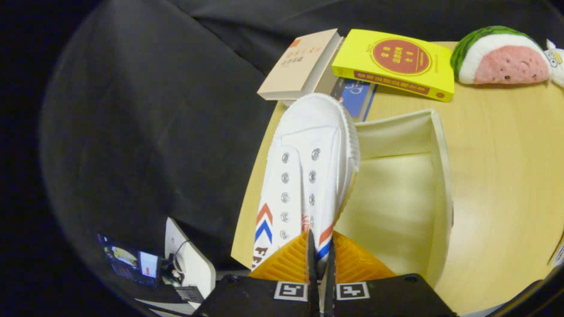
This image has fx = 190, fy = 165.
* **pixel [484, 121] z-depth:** 20 cm
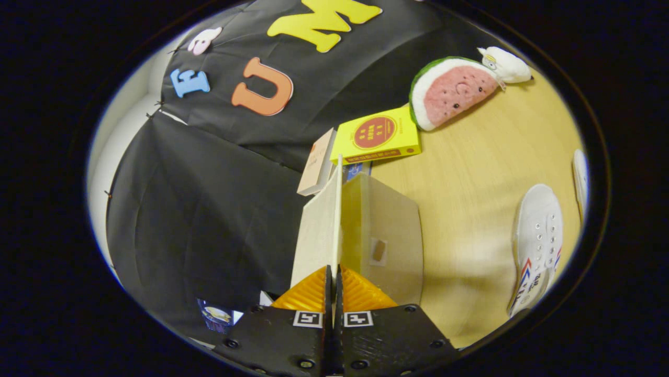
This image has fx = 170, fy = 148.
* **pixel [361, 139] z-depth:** 50 cm
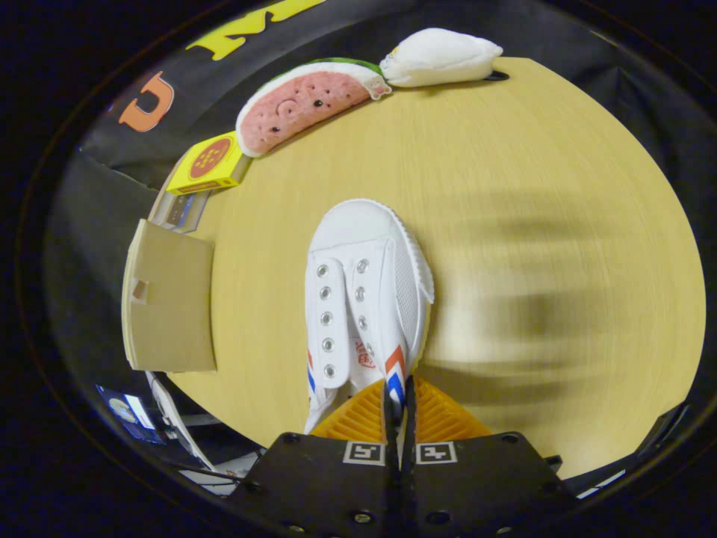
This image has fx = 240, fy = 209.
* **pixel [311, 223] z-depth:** 28 cm
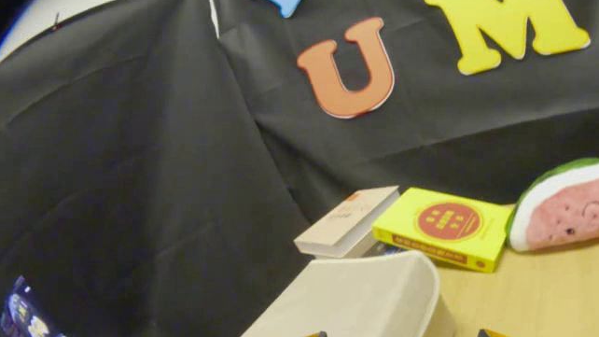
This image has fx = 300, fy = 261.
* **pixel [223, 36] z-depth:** 117 cm
